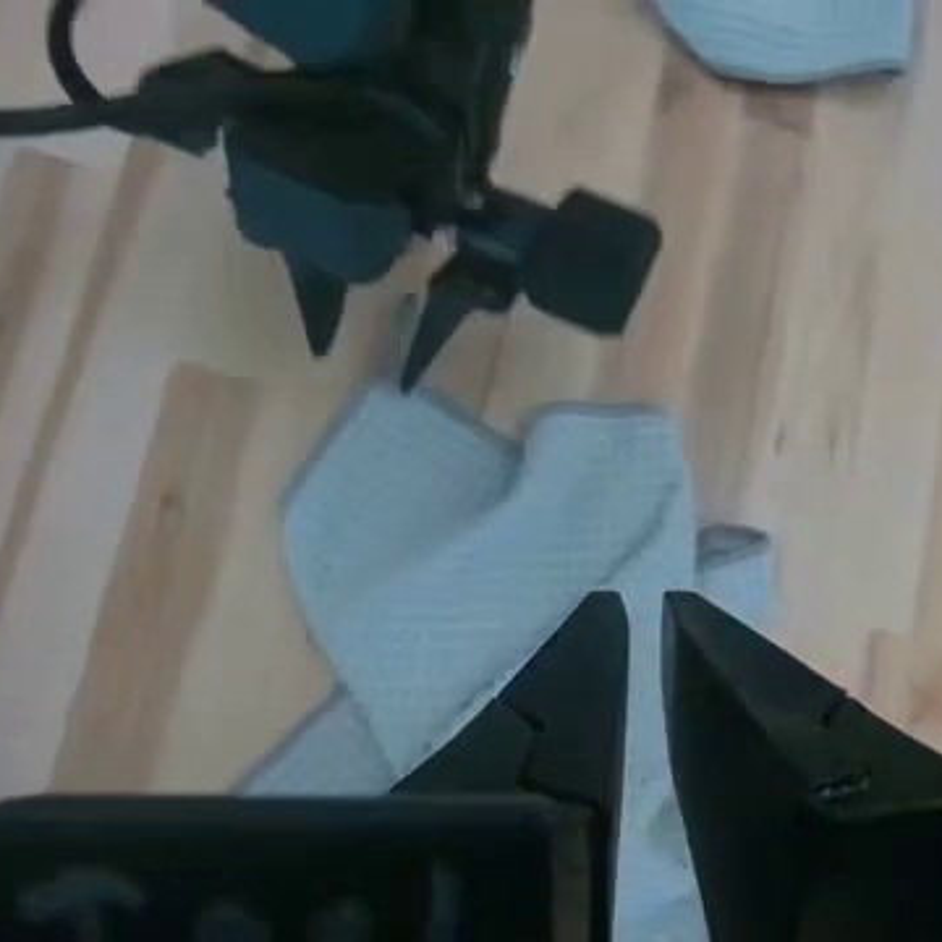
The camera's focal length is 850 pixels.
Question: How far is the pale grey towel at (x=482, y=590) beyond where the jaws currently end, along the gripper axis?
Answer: 23 cm

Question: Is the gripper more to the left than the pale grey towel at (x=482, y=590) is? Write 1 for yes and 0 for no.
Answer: 0

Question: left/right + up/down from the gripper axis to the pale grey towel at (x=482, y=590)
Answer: left 5 cm, down 12 cm

